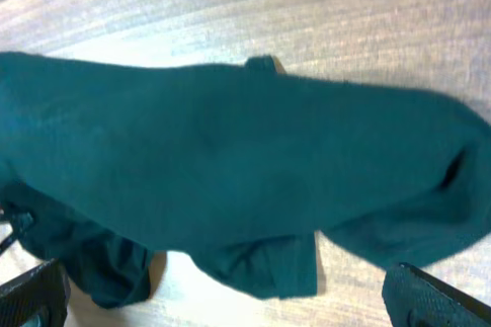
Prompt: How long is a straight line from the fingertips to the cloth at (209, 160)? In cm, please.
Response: 17.4 cm

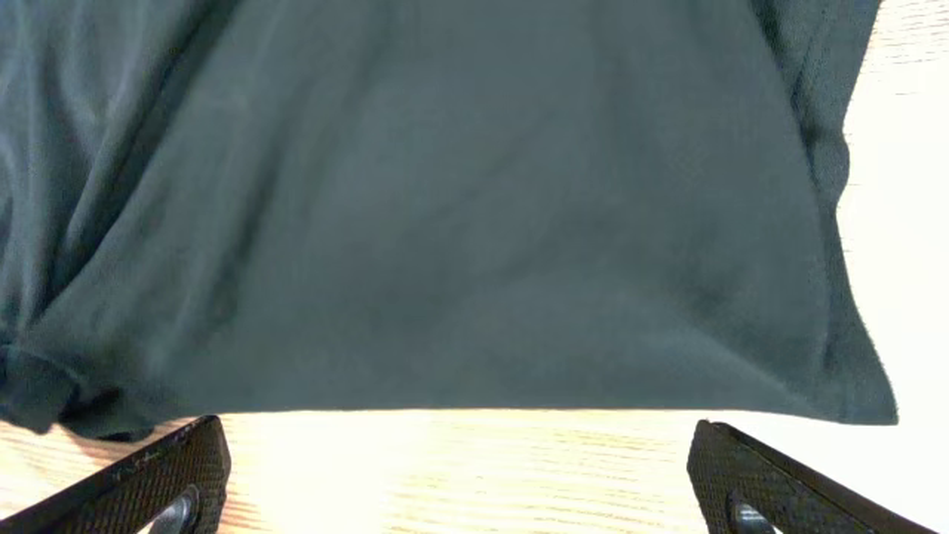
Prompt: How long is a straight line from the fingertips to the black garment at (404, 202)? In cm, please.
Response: 16.8 cm

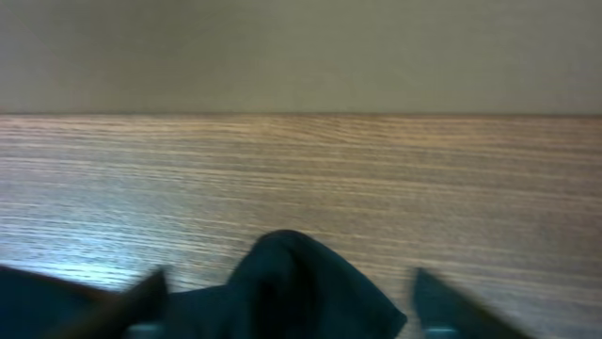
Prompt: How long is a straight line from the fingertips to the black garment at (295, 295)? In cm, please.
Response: 6.4 cm

